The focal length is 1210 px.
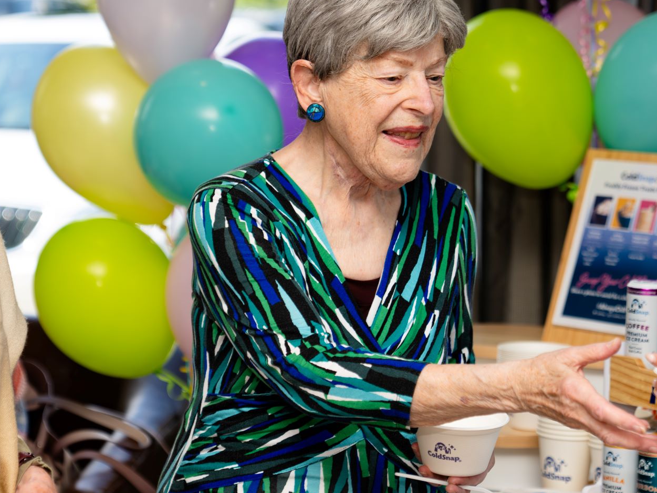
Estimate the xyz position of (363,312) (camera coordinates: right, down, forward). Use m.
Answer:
(0.05, 0.09, 1.61)

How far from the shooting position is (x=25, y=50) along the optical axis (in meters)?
4.37

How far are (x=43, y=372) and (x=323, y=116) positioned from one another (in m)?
1.97

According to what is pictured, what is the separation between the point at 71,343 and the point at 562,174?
1242 millimetres

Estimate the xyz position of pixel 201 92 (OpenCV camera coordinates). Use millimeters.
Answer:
(-263, -318, 2490)

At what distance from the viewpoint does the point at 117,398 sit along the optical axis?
11.5 ft

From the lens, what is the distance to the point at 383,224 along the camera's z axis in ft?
5.55

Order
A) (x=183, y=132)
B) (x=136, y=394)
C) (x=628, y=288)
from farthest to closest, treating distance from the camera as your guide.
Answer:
(x=136, y=394) → (x=183, y=132) → (x=628, y=288)

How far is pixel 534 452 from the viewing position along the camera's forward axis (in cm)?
240

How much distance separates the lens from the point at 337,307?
5.06ft

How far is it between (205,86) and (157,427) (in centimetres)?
112

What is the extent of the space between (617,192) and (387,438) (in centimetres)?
131

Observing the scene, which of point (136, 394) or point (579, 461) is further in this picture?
point (136, 394)

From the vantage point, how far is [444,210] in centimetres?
174

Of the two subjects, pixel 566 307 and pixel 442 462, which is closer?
pixel 442 462

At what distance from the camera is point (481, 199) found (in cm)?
333

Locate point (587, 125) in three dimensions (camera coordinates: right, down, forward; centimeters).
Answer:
(59, -28, 280)

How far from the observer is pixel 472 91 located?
8.99ft

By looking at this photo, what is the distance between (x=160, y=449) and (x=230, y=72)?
3.50 feet

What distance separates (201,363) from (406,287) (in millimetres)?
297

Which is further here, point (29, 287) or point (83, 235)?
point (29, 287)

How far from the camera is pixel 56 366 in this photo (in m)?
3.44

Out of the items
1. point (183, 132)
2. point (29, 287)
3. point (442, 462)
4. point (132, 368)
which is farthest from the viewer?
point (29, 287)
